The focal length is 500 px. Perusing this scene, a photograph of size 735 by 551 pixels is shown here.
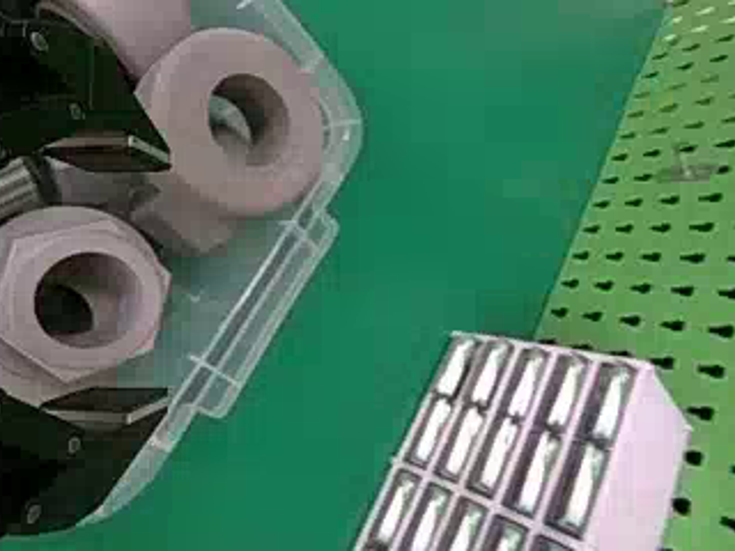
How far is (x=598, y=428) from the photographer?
41.2 centimetres

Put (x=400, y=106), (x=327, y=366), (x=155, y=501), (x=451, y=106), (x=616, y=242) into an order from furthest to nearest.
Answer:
1. (x=616, y=242)
2. (x=451, y=106)
3. (x=400, y=106)
4. (x=327, y=366)
5. (x=155, y=501)

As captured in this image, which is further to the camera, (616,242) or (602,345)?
(616,242)

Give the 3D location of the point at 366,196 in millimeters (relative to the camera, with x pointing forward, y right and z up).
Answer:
(507, -1, 81)

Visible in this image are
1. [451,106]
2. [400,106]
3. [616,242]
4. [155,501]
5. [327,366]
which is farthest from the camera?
[616,242]

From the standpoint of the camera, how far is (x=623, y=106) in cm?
85.2

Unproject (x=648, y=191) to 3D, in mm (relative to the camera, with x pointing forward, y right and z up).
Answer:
(719, 416, 124)

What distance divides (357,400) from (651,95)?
738 millimetres

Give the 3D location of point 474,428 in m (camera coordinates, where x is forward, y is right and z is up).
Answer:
(0.494, 0.108, -0.154)

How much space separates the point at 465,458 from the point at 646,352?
0.900ft

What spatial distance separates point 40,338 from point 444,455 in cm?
37.9

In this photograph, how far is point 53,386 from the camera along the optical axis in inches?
11.31

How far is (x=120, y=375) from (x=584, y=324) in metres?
0.566

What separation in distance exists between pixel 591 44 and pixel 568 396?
1.994ft

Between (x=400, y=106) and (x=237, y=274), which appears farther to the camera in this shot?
(x=400, y=106)

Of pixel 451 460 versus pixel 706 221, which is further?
pixel 706 221

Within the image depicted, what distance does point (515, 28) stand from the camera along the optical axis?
65.3cm

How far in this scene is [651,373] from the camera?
0.428 meters

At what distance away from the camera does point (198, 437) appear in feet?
1.328

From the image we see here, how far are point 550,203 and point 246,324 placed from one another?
1.858 feet

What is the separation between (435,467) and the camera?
1.628ft

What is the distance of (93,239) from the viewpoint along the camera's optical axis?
0.259 m

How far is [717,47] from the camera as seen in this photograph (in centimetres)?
79.9
